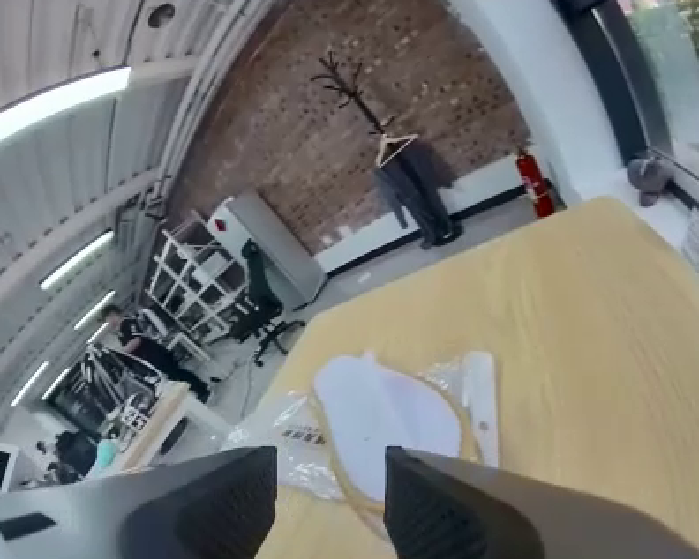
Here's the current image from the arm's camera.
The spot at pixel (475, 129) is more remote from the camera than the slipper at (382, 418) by 1.74 metres.
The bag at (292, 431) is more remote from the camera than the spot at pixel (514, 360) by 0.09 metres.
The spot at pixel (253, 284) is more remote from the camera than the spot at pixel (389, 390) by 2.44 metres.
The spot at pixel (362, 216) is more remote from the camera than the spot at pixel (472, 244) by 0.86 metres.
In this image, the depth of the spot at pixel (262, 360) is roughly 2.71 metres.
